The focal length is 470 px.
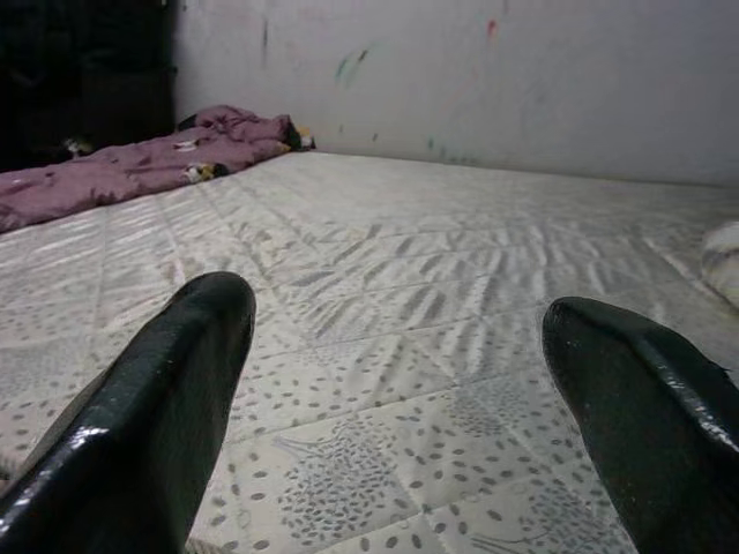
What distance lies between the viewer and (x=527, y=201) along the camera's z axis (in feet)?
3.422

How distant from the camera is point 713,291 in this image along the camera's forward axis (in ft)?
2.042

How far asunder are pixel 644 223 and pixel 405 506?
853 mm

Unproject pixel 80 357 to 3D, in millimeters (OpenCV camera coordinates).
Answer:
(-266, 77, 429)

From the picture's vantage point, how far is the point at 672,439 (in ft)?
0.206

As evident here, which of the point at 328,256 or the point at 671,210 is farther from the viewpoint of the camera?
the point at 671,210

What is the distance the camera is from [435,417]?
14.41 inches

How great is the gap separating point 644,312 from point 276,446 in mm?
463

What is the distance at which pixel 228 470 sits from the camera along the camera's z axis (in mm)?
311

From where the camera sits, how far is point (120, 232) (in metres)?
0.768

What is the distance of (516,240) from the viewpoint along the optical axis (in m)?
0.785

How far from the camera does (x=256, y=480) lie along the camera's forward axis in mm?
303

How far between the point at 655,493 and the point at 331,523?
0.247 metres

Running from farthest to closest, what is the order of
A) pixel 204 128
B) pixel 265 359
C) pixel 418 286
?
pixel 204 128 > pixel 418 286 > pixel 265 359

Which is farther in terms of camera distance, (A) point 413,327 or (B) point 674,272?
(B) point 674,272

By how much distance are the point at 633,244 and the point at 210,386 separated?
86.1 centimetres

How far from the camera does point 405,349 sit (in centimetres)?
45.6

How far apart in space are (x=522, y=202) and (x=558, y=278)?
430 mm

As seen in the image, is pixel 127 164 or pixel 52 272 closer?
pixel 52 272

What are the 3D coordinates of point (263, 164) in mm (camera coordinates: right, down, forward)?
(-308, -317, 1356)

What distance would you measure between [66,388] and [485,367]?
36.0cm

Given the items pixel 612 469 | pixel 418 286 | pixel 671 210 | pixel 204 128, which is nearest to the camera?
pixel 612 469

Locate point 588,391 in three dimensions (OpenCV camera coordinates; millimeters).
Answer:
(40, 22, 85)
